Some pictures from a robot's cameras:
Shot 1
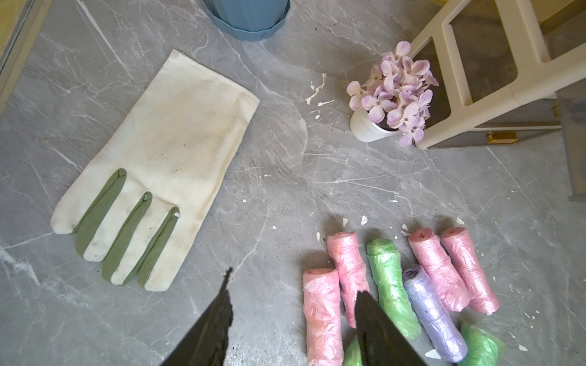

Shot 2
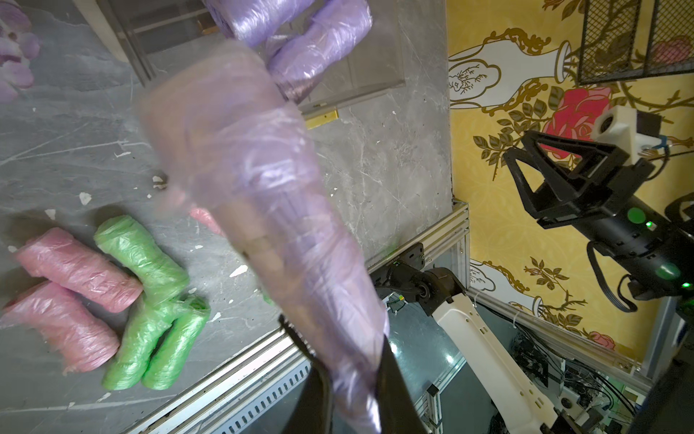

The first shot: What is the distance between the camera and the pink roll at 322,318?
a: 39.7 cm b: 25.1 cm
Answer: b
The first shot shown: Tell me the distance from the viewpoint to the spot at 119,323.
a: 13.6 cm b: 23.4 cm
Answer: b
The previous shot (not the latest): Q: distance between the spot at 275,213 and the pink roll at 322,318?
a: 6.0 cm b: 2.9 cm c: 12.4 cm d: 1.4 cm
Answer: c
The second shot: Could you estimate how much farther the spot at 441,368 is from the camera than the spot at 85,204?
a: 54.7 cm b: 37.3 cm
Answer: a
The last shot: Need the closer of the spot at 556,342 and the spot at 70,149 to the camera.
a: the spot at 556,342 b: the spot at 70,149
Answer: b
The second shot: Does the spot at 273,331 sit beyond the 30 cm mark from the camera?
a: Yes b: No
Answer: a
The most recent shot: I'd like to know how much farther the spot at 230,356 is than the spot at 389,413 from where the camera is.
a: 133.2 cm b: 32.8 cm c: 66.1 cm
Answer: b
